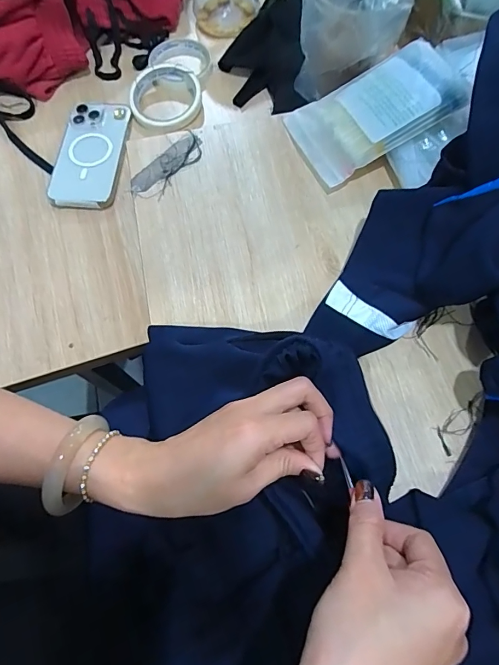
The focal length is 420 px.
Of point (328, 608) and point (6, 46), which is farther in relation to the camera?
point (6, 46)

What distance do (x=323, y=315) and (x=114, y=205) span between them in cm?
29.3

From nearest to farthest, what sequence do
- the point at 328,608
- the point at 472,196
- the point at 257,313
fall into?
the point at 328,608 → the point at 472,196 → the point at 257,313

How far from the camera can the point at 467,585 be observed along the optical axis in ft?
0.97

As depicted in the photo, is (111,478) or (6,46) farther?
(6,46)

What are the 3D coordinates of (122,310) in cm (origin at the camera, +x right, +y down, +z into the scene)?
(-14.0, -2.4, 45.6)

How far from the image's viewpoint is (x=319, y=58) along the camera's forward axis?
469 millimetres

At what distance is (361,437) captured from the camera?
1.061 ft

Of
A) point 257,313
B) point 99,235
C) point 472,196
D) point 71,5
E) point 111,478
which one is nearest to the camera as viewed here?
point 111,478

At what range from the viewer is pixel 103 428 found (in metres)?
0.30

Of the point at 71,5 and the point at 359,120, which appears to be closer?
the point at 359,120

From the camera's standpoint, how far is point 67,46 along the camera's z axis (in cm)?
55.0

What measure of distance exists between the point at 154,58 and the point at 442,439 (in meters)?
0.62

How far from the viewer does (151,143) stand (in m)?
0.48

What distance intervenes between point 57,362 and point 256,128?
1.141 ft

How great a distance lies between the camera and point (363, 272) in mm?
403

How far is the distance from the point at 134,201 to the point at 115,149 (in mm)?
119

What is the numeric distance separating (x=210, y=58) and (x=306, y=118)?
0.22 m

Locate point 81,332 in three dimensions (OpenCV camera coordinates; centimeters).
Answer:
(-18.1, 0.0, 44.7)

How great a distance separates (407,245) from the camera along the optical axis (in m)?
0.39

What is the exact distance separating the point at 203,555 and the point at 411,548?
0.543 ft

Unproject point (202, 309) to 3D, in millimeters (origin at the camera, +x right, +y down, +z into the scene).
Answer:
(-47, -22, 411)

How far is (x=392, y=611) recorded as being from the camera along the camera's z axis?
7.79 inches
